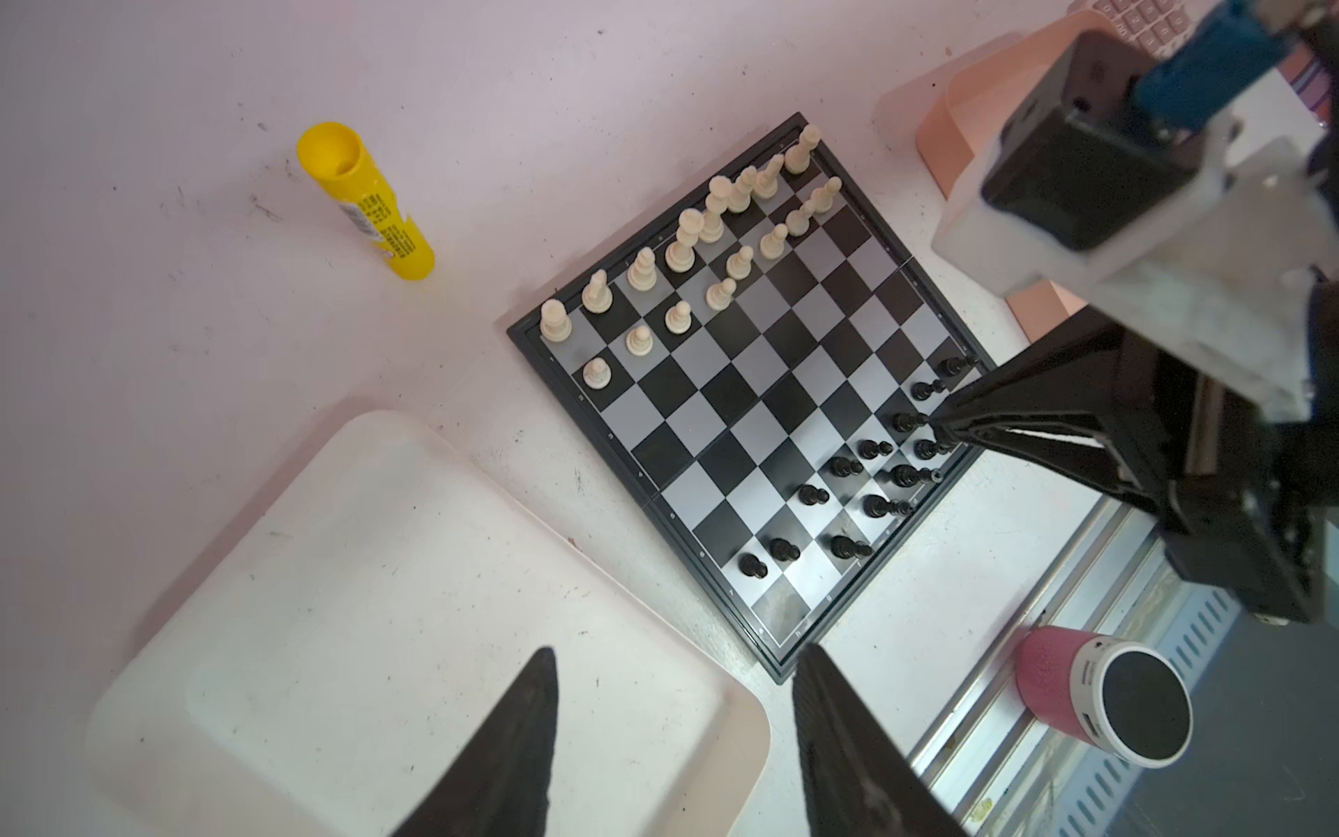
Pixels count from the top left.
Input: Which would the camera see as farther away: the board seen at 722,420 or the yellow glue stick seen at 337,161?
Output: the board
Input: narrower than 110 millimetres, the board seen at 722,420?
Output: no
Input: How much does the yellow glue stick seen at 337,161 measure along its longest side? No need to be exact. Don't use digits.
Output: eighty-nine millimetres
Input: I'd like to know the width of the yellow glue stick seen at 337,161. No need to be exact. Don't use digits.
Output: twenty-two millimetres
